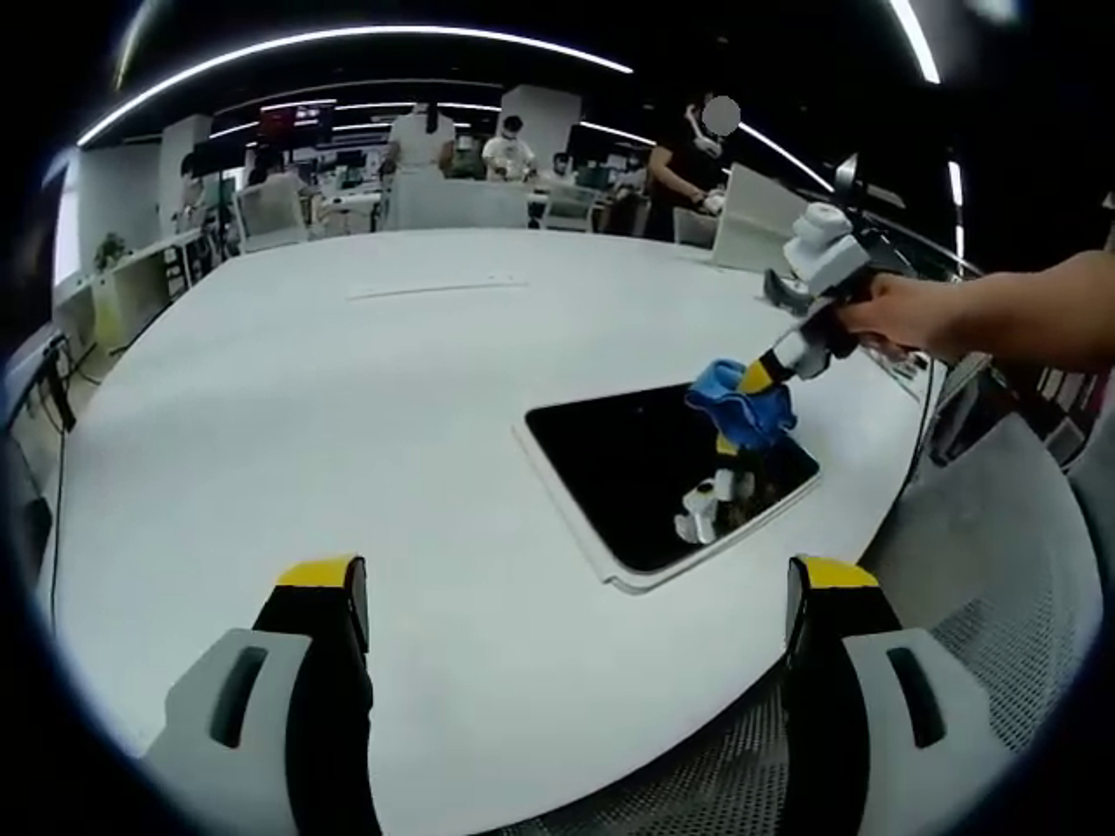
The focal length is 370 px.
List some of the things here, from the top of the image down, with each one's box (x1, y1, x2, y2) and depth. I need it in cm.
1. black computer monitor: [336, 150, 366, 167], 336.6 cm
2. white office chair: [713, 164, 807, 273], 103.2 cm
3. black computer monitor: [575, 165, 612, 190], 338.1 cm
4. white office chair: [385, 172, 530, 230], 95.1 cm
5. white office chair: [540, 185, 598, 233], 311.4 cm
6. white office chair: [672, 207, 718, 249], 146.0 cm

